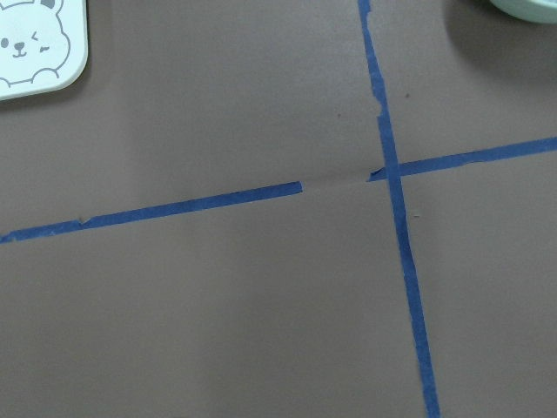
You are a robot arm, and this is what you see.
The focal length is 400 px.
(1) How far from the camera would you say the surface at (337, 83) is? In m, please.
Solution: 0.327 metres.
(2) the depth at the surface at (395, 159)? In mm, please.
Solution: 316 millimetres.
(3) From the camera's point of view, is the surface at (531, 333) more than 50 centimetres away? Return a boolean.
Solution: False
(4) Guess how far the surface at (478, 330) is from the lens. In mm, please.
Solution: 298 millimetres.
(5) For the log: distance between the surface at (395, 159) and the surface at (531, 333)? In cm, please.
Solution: 16.1 centimetres.
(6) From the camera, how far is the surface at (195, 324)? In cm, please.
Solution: 33.0 centimetres.
